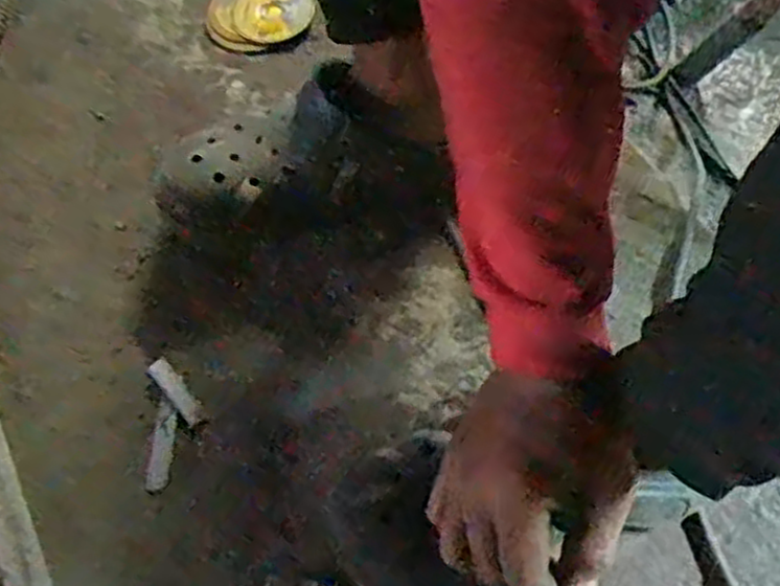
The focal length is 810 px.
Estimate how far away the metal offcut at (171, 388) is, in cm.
53.2
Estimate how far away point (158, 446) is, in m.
0.512
